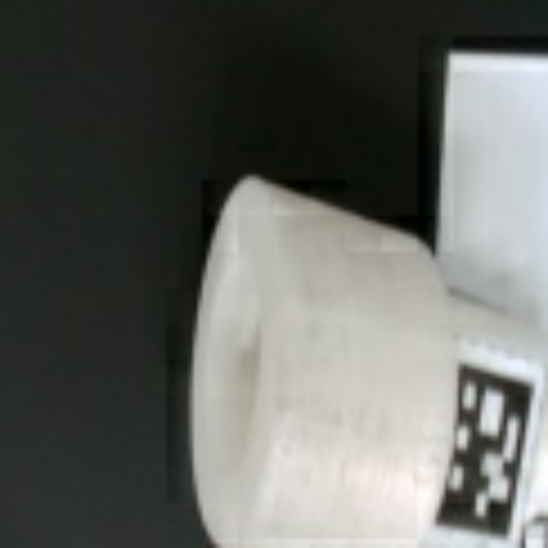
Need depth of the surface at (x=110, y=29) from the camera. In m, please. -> Approx. 0.160 m.
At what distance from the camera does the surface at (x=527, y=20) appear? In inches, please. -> Approx. 7.3 in.
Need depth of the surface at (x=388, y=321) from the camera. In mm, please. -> Approx. 134 mm.
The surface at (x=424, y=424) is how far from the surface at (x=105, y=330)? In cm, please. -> Approx. 7.3 cm.
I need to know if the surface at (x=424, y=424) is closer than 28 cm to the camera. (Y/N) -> Y.
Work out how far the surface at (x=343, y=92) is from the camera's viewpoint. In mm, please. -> Approx. 175 mm.
